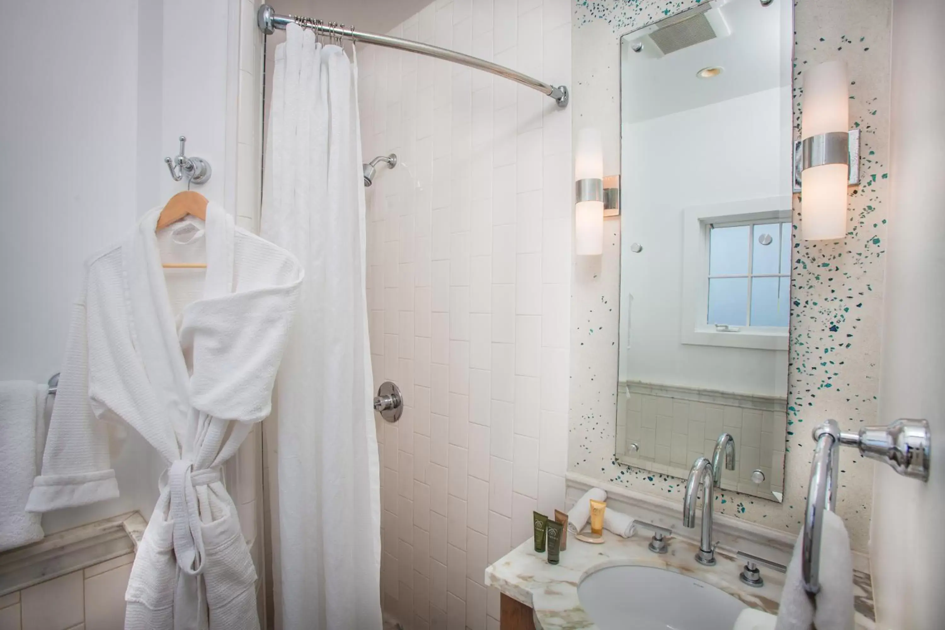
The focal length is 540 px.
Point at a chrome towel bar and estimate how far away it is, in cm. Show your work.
Pixel: (826, 467)
Edges: (801, 568), (907, 418)
Size in pixels = √((907 - 801)² + (568 - 418)²) = 184 px
True size ≈ 22.3 cm
Distance from the camera = focal length · true size / size in pixels = 540 · 22.3 / 184 = 65.4 cm
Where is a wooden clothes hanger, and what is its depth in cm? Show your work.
Pixel: (180, 213)
Edges: (179, 268), (185, 191)
Size in pixels = √((185 - 179)² + (268 - 191)²) = 77 px
True size ≈ 15.6 cm
Distance from the camera = focal length · true size / size in pixels = 540 · 15.6 / 77 = 109.4 cm
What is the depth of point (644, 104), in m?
1.229
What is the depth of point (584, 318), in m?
1.326
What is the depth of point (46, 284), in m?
1.153
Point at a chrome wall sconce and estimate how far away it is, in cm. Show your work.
Pixel: (826, 152)
Edges: (822, 239), (828, 61)
Size in pixels = √((828 - 822)² + (239 - 61)²) = 178 px
True size ≈ 32.2 cm
Distance from the camera = focal length · true size / size in pixels = 540 · 32.2 / 178 = 97.7 cm
